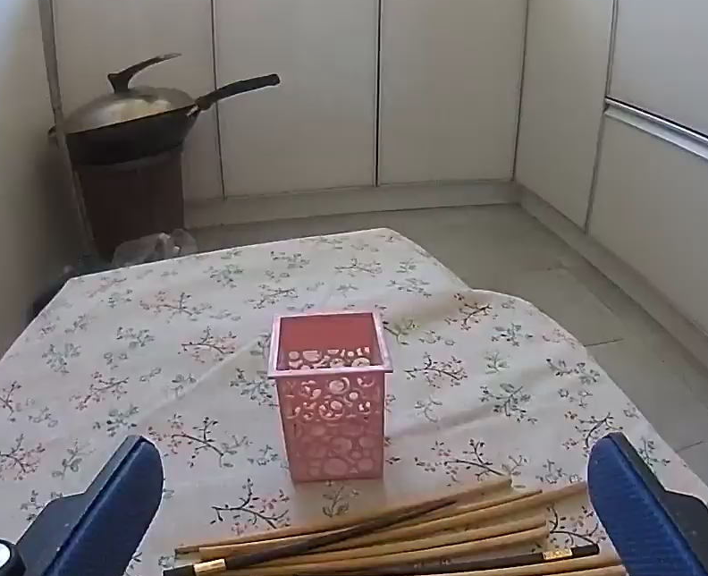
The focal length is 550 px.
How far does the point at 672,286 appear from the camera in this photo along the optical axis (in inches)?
36.12

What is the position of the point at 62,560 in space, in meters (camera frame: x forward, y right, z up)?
(0.071, -0.047, -0.043)

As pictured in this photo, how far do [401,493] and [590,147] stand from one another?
1017 millimetres

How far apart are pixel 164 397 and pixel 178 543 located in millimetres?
157

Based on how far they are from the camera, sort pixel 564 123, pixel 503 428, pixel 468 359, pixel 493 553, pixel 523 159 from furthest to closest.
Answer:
pixel 523 159 → pixel 564 123 → pixel 468 359 → pixel 503 428 → pixel 493 553

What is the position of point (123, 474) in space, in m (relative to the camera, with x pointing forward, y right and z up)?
(0.096, -0.045, -0.036)

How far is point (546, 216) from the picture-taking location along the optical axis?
4.618ft

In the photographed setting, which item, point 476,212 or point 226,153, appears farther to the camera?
point 476,212

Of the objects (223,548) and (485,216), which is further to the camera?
(485,216)

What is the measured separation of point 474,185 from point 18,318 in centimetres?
120.1

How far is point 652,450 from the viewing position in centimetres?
38.4

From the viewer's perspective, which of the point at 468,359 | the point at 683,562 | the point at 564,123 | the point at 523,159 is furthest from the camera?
the point at 523,159

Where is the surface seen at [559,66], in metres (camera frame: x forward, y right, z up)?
(1.188, 0.489, 0.535)

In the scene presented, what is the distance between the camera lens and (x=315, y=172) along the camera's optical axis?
1.406 metres

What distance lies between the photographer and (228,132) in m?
1.303

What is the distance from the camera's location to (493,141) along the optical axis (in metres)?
1.458

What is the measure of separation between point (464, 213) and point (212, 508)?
4.212 ft

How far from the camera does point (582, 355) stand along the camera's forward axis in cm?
50.0

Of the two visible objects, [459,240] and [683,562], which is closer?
[683,562]

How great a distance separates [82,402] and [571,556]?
42.0cm

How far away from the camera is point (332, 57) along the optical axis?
1.262 meters

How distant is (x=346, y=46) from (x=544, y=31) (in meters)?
0.501

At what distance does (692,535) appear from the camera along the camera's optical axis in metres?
0.073
